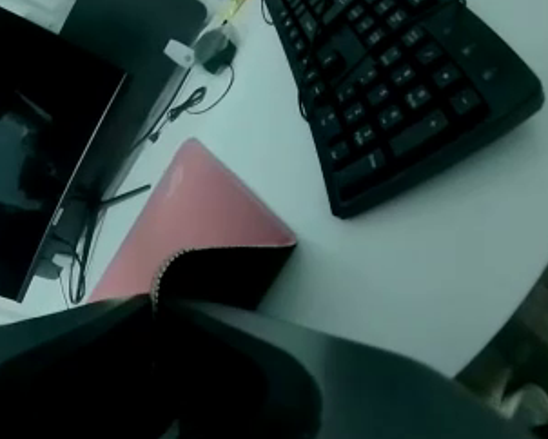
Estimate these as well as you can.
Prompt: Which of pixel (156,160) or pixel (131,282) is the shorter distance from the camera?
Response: pixel (131,282)

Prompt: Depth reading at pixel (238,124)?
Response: 0.315 meters

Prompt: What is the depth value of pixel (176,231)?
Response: 0.334 meters

